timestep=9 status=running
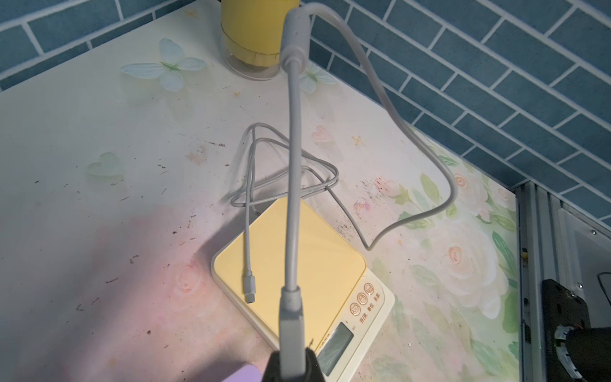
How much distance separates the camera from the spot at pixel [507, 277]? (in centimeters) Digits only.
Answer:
38.0
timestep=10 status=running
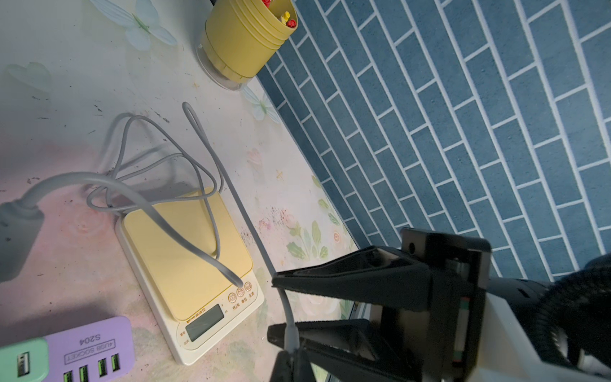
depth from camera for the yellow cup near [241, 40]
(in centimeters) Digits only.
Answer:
39.6
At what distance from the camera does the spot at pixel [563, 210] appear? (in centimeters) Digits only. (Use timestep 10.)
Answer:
49.3
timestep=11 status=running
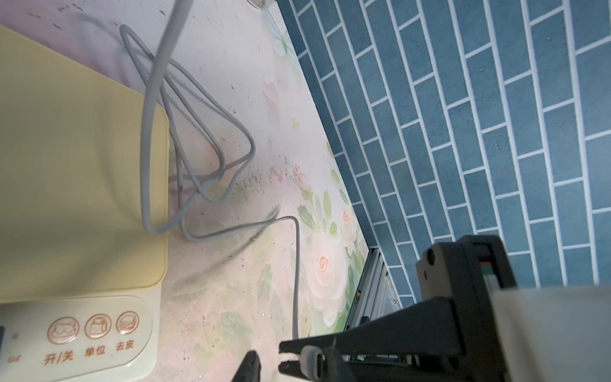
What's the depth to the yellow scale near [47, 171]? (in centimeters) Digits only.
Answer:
12.1
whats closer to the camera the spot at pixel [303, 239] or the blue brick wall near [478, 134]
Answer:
spot at pixel [303, 239]
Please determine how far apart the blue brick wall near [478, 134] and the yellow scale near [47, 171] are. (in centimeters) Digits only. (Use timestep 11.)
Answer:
58.7
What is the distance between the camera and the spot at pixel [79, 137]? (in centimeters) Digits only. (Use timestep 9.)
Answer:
27.2
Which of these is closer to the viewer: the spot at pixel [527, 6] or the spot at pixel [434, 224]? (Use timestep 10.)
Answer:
spot at pixel [527, 6]
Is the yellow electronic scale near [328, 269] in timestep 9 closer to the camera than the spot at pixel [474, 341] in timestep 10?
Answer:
No.
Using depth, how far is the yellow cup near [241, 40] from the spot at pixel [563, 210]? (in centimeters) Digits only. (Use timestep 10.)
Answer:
65.5
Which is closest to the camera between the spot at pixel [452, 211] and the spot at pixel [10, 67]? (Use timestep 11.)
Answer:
spot at pixel [10, 67]
